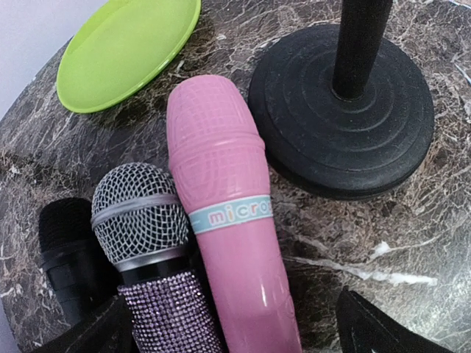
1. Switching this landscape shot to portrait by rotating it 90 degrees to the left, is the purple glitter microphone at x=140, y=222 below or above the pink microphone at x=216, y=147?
Below
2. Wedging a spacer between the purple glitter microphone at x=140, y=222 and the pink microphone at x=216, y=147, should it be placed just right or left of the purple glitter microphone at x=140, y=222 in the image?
Right
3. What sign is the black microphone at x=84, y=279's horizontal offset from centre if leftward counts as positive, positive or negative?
Positive
